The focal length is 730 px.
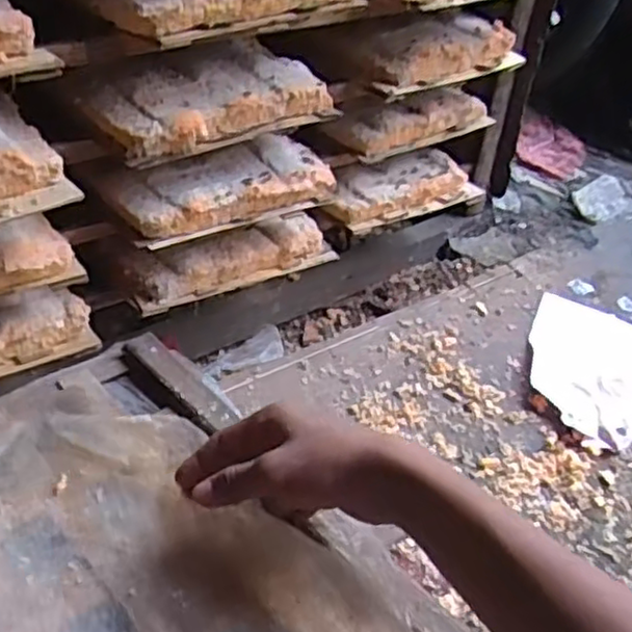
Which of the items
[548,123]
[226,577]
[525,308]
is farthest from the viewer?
[548,123]

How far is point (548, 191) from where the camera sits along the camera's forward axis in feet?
4.10

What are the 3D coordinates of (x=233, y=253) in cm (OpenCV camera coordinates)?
(-8.2, -6.1, 73.1)

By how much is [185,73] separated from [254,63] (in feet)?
0.23

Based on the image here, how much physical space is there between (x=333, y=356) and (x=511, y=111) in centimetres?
42.3

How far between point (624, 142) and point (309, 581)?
133.4 cm

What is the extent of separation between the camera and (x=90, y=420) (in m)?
0.50

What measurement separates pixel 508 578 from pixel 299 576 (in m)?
0.15

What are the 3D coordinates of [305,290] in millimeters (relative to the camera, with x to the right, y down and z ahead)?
(-14, -31, 918)

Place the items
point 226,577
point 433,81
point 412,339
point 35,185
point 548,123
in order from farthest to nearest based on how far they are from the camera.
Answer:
point 548,123
point 412,339
point 433,81
point 35,185
point 226,577

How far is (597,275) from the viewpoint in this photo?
1094 millimetres

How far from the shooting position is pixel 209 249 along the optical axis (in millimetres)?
732

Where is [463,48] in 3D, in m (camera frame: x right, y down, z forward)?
(0.156, -0.283, 0.814)

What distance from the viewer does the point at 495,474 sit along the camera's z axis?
76.1 centimetres

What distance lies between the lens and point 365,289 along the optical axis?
3.230 feet

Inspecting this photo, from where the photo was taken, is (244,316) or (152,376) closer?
(152,376)

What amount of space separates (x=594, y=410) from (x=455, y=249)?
320 mm

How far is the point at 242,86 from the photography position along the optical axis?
0.66 meters

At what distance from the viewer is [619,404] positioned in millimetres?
855

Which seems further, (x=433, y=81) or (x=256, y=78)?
(x=433, y=81)

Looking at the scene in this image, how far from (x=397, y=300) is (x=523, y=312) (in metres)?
0.17

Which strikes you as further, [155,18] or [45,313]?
[45,313]

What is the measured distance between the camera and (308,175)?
719mm
